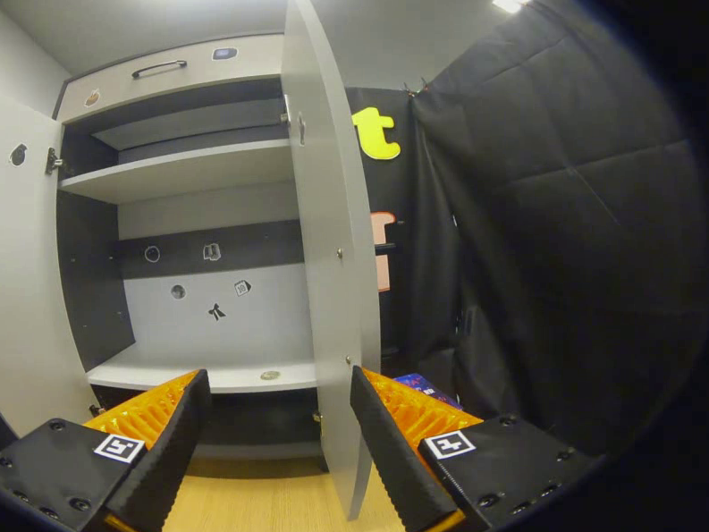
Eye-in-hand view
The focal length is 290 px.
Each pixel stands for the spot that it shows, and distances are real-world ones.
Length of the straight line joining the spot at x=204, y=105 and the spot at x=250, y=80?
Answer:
12.6 cm
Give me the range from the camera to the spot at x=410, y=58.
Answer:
112.3 cm
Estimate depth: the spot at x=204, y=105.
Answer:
42.7 cm
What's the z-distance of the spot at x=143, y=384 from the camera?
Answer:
36.0 cm
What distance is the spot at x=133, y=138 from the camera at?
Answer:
45.3 cm
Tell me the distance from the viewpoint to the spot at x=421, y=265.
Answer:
111.2 cm
